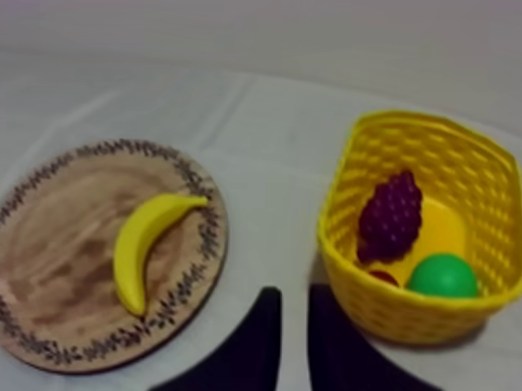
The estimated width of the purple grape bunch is 60 millimetres.
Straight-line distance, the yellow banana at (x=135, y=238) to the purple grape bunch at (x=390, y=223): 243 millimetres.
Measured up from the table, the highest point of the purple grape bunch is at 49 millimetres.
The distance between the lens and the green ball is 353 millimetres.
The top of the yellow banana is 35 millimetres above the table.
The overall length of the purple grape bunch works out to 89 millimetres.
